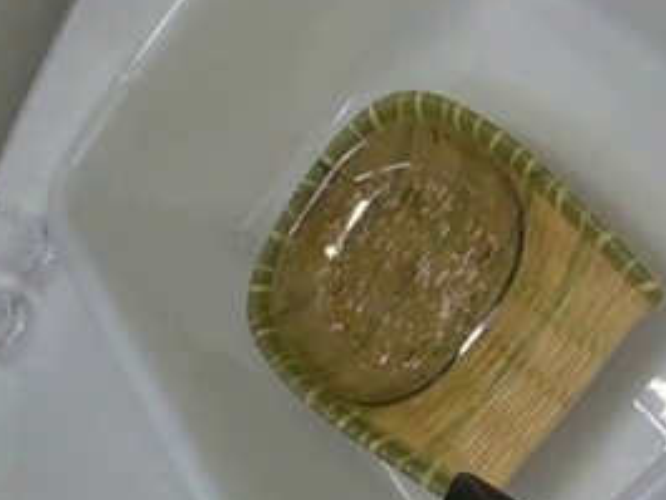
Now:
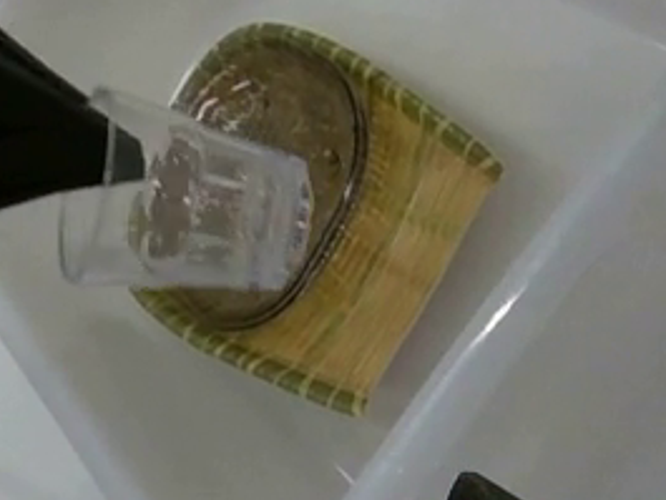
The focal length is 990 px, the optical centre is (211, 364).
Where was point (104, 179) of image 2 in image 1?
moved
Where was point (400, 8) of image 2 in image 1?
[569, 97]
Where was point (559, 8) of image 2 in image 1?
out of view
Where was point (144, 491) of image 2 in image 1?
out of view
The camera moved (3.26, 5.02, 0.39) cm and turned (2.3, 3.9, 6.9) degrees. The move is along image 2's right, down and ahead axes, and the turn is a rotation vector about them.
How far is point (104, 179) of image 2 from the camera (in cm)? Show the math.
Same point in image 1: it moved, so can't triangulate
Depth by eye ≈ 33.4 cm
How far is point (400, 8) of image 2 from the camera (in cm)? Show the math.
Same point in image 1: (569, 97)
Lens distortion: small
Corrected for the turn = (569, 97) rotated by (-2.3, -3.9, -6.9) degrees = (460, 108)
Disparity in y = 108 − 8 = 100 px
Pixels from centre = 108 − 364 = -256 px
Depth = (focal length × move down − pixels from centre × move ahead) ÷ disparity = (990 × 5.02 − (-256) × 0.39) ÷ 100 = (4969.8 − (-99.84)) ÷ 100 = 5069.64 ÷ 100 = 50.7 cm
